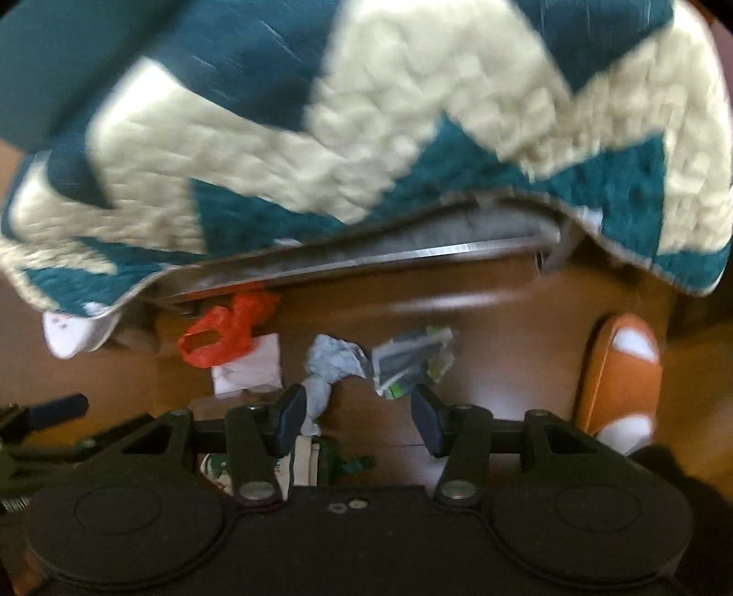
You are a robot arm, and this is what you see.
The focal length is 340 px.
### Is the orange slipper seen at (623, 372) nearer to the camera than the spot at pixel (253, 485), or the other way round?
the spot at pixel (253, 485)

### Compute the depth of the spot at pixel (386, 366) in camera coordinates. Roughly is fine. Say it as you would aloud.
forty-four centimetres

### What's the z-distance of the spot at pixel (223, 499) from the camera? Roughly is fine. Say it as you would aloud.
five centimetres

### checking depth order, the spot at pixel (467, 54) or the spot at pixel (178, 361) nearer the camera?
the spot at pixel (467, 54)

### What's the depth of the spot at pixel (280, 275) in this frame? Roughly is fine. Say it as you would aloud.
forty centimetres

